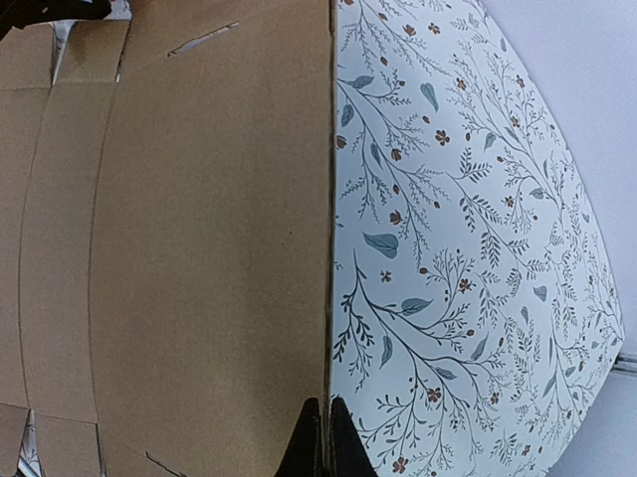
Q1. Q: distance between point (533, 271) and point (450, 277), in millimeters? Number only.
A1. 133

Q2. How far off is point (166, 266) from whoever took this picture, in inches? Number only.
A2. 6.0

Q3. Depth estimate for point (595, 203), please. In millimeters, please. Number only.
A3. 394

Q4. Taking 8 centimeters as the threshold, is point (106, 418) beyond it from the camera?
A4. Yep.

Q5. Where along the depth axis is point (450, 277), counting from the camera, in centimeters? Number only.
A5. 29.3

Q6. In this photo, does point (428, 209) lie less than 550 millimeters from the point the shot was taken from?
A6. Yep.

